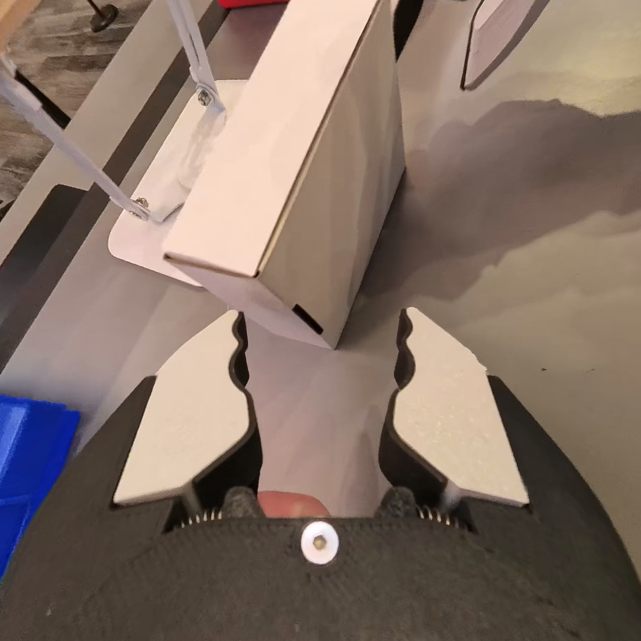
(1) Which is closest to the camera between the blue bin located at (x=6, y=472) and the closed white mailer box located at (x=297, y=169)? Answer in a sentence.
Solution: From the camera's viewpoint, the closer of the blue bin located at (x=6, y=472) and the closed white mailer box located at (x=297, y=169) is the closed white mailer box.
(2) Now find how far the blue bin located at (x=6, y=472) is from the closed white mailer box located at (x=297, y=169). [millimetres] Answer in a sentence.
Solution: The distance separating the closed white mailer box located at (x=297, y=169) and the blue bin located at (x=6, y=472) is roughly 262 mm.
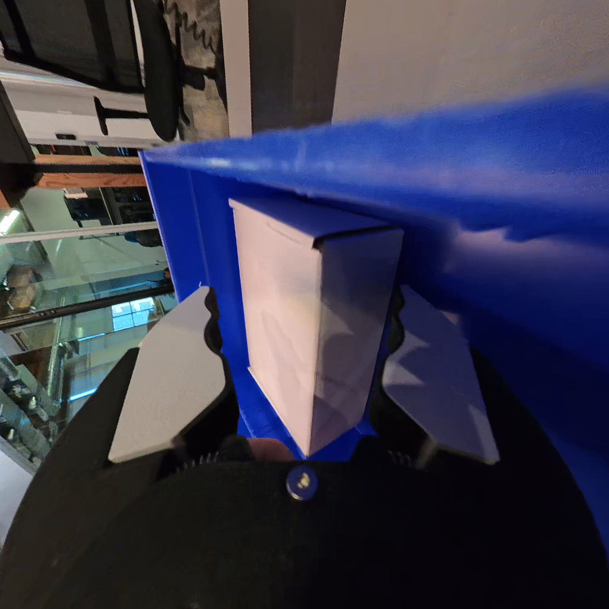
(3) Which is closest to the camera between the blue bin located at (x=494, y=184) and pixel (x=193, y=79)? Answer in a sentence.
Solution: From the camera's viewpoint, the closer of the blue bin located at (x=494, y=184) and pixel (x=193, y=79) is the blue bin located at (x=494, y=184).
(4) Now find how far pixel (x=193, y=79) is from the blue bin located at (x=494, y=184). [millimetres] Answer in a sentence.
Solution: The distance separating the blue bin located at (x=494, y=184) and pixel (x=193, y=79) is roughly 1720 mm.
